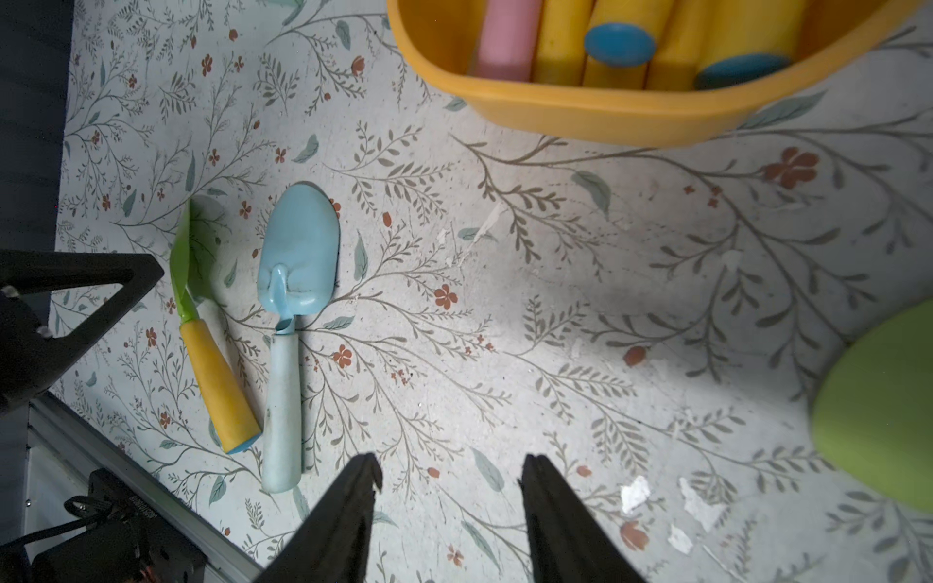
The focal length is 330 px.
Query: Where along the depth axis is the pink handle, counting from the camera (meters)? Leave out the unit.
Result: 0.144
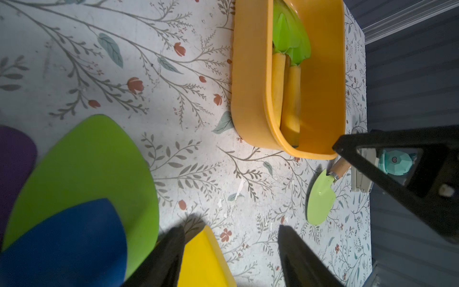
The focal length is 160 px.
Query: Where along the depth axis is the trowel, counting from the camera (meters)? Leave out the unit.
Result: 0.295
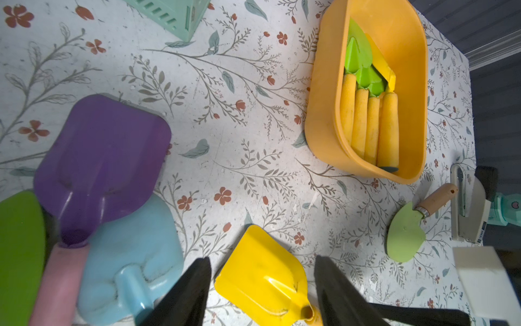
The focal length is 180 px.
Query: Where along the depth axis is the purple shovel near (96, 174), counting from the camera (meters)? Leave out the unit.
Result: 0.125
